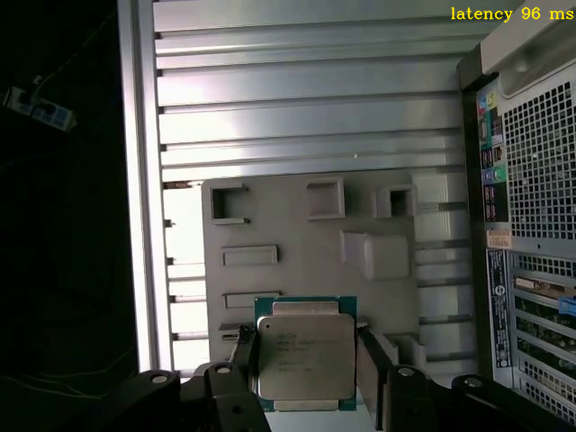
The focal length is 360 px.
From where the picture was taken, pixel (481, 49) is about 31.5 centimetres away.
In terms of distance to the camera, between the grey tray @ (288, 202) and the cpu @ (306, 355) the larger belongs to the grey tray.
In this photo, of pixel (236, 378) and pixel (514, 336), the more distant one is pixel (514, 336).
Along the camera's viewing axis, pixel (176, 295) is 37.3 centimetres out.
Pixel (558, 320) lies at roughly 28.5 centimetres from the camera.
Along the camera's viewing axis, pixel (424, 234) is 37.2 centimetres out.
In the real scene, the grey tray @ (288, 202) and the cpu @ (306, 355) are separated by 22.6 centimetres, point to point.
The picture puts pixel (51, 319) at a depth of 119.3 centimetres.
